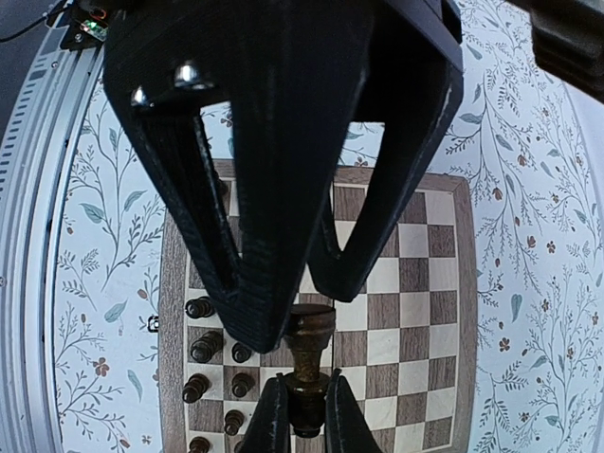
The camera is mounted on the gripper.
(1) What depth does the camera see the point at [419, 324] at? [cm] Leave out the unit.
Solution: 26.1
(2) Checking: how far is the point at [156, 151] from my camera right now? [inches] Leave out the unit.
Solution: 2.7
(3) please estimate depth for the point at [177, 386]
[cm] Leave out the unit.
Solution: 22.9
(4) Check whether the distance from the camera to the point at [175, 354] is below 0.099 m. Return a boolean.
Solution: false
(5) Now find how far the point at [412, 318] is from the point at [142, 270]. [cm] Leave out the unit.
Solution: 24.4
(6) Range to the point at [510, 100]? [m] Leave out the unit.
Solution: 0.365
